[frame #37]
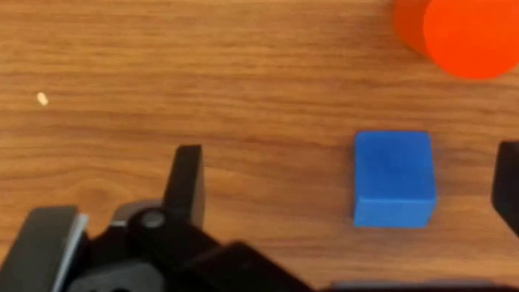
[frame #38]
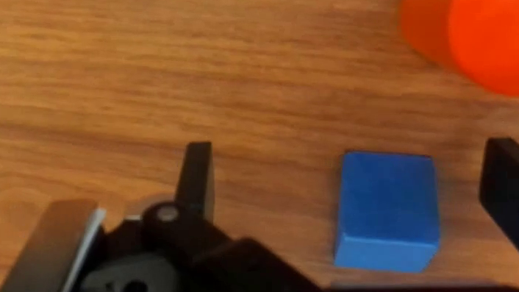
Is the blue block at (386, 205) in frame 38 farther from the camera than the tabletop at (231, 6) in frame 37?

No

